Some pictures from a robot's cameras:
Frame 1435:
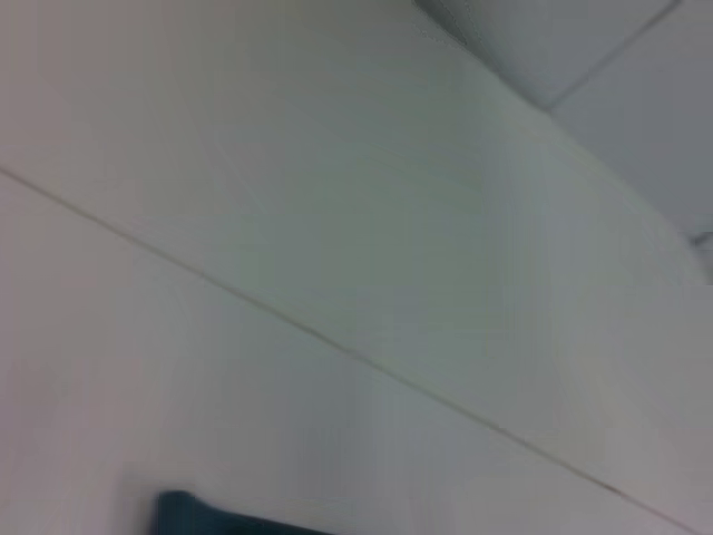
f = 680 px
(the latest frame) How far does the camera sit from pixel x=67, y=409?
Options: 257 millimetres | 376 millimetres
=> 257 millimetres
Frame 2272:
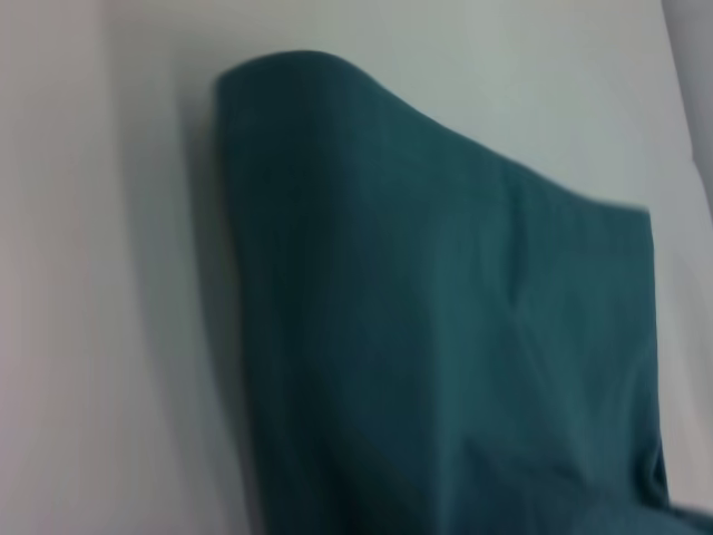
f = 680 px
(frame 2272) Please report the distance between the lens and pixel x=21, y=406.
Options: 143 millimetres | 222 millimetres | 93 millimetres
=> 143 millimetres
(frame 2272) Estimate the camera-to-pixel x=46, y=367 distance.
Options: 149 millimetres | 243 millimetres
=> 149 millimetres
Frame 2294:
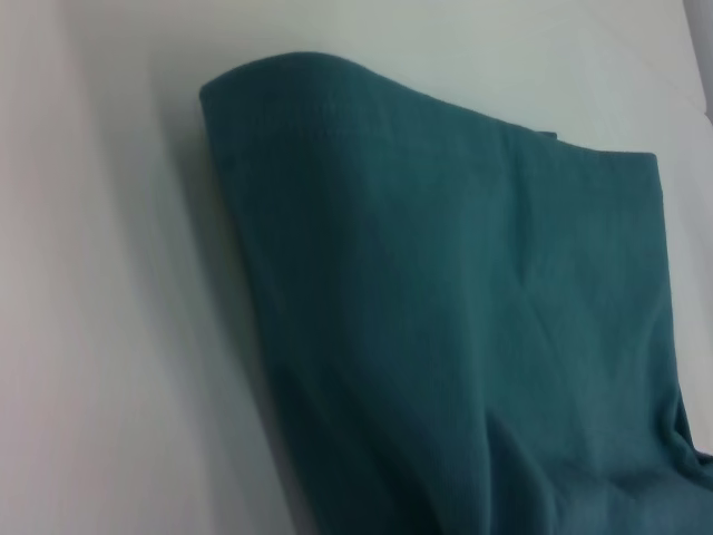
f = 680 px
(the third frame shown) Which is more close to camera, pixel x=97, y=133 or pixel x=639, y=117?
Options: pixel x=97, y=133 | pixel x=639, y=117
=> pixel x=97, y=133
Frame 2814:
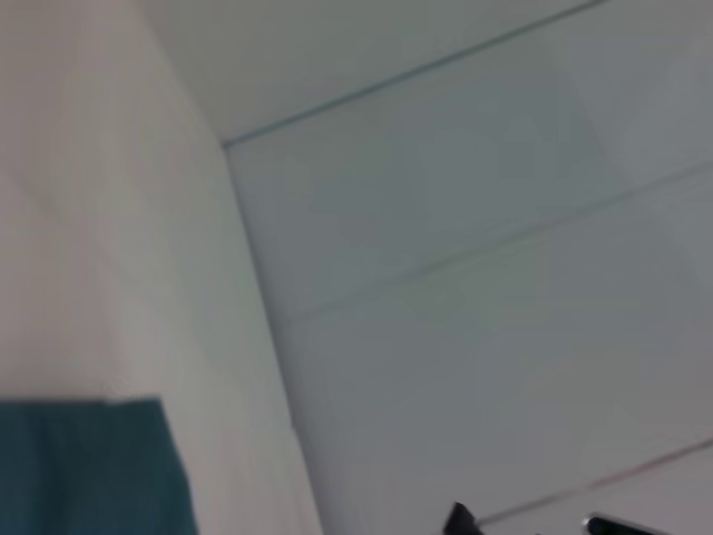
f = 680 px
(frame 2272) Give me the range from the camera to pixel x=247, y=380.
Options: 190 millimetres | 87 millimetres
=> 190 millimetres
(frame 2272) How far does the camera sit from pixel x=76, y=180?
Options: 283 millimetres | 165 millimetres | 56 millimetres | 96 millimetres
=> 165 millimetres
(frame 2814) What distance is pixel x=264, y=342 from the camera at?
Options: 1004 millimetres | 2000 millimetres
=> 1004 millimetres
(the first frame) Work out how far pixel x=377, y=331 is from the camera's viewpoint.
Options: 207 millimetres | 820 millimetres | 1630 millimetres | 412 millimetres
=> 412 millimetres
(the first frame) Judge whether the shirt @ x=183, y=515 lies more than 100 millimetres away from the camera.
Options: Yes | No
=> Yes
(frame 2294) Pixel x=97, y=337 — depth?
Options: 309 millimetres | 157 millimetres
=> 157 millimetres
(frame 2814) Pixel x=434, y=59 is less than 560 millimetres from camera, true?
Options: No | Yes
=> No
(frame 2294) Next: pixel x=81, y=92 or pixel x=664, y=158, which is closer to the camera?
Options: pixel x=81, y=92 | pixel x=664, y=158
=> pixel x=81, y=92
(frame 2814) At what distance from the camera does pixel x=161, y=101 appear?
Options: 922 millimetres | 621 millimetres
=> 922 millimetres
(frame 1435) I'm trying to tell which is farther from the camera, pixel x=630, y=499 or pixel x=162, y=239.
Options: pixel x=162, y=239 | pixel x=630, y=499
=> pixel x=630, y=499
